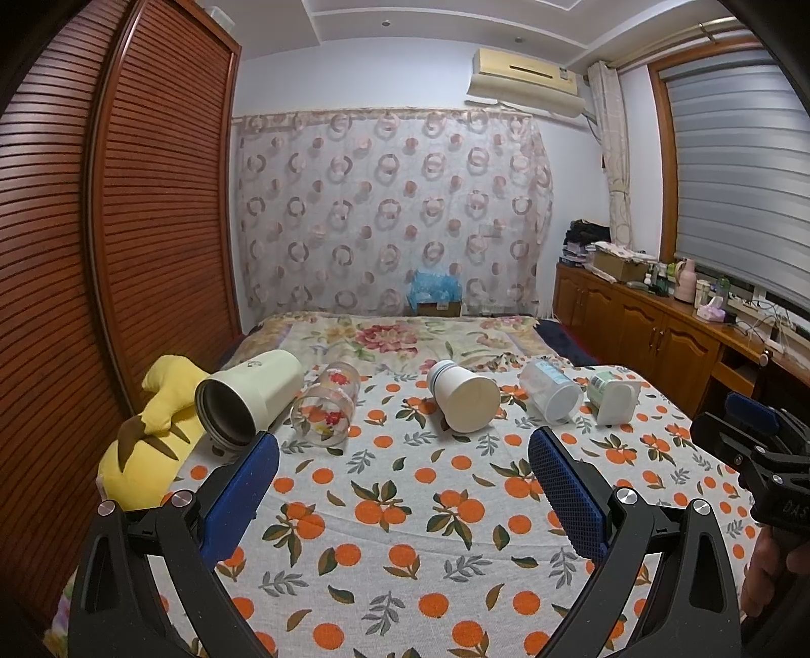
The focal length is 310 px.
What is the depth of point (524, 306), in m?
2.244
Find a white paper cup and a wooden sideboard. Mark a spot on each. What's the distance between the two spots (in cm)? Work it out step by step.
White paper cup: at (468, 398), depth ≈ 33.2 cm
Wooden sideboard: at (597, 309), depth ≈ 171.2 cm
Difference in the image plane ≈ 119.7 cm
Depth difference = 171.2 - 33.2 = 138.0 cm
Total distance = √(difference in the image plane² + depth difference²) = √(119.7² + 138.0²) = 182.7 cm
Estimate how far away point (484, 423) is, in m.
0.348
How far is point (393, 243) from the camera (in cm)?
210.4
